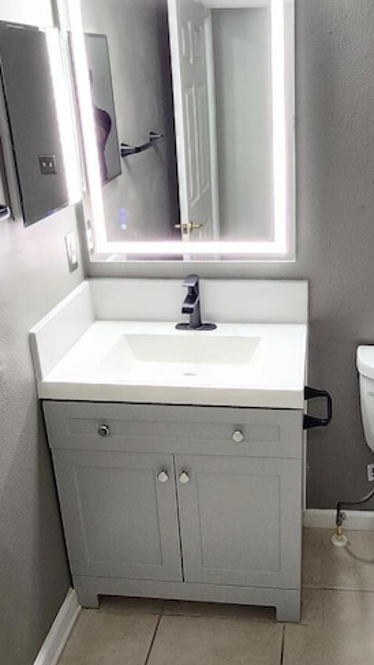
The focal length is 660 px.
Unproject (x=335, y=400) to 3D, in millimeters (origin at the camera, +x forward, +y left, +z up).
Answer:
(2202, -498, -224)

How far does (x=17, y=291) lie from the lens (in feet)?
5.53

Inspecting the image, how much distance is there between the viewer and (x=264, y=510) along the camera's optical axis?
6.07 ft

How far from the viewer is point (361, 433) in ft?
7.30

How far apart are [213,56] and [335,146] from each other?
0.44m

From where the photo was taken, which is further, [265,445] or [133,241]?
[133,241]

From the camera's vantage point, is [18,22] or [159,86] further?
[159,86]

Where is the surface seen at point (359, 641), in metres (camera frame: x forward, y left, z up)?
(1.94, -0.51, -0.89)

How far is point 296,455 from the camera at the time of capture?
5.76ft

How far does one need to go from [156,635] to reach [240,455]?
2.19 ft

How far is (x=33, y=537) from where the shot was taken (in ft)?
6.01

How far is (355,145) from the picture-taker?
1896 millimetres

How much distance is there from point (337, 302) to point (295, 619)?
97cm

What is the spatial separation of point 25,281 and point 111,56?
756 mm

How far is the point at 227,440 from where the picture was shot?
1771 mm

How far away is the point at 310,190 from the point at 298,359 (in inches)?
20.2

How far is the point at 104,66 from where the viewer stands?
197 cm

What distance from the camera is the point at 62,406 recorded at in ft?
5.96

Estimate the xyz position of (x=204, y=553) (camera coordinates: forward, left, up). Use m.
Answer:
(1.96, -0.05, -0.64)

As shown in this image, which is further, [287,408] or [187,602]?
[187,602]

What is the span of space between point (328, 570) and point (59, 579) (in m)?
0.87
